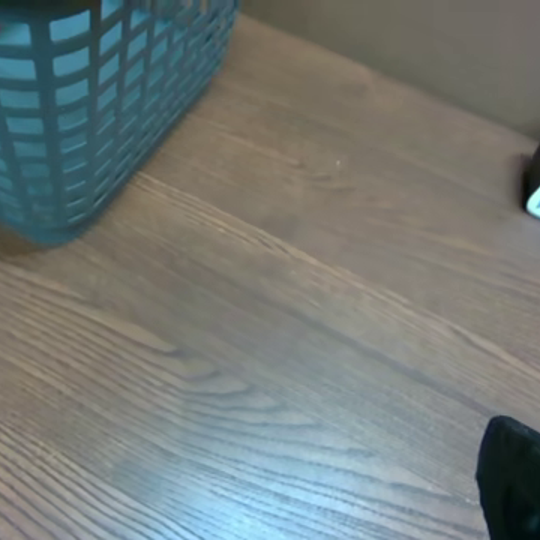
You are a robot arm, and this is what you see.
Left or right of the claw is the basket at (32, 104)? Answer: Left, I think.
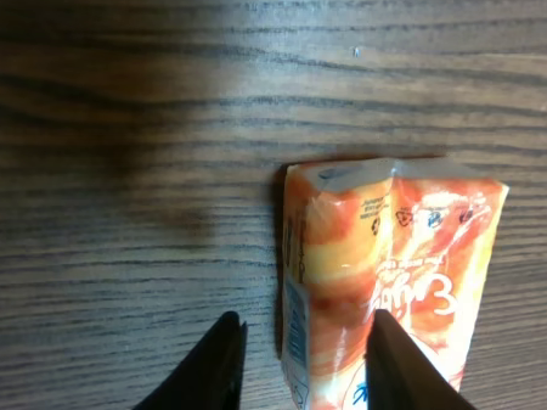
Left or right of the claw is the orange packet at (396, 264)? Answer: Right, I think.
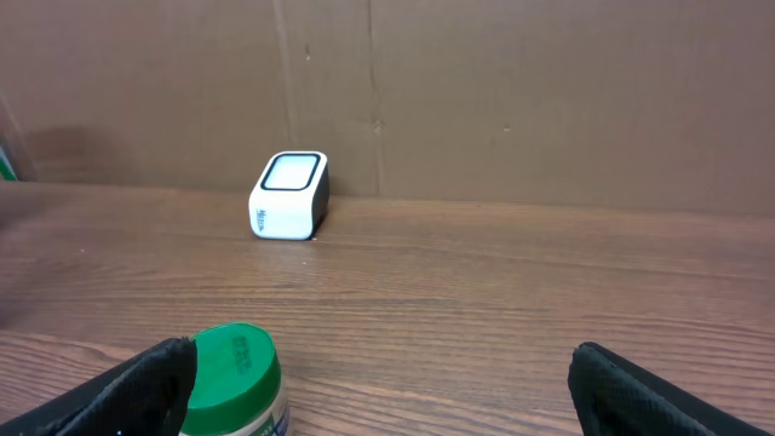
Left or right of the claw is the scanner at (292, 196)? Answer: Left, I think.
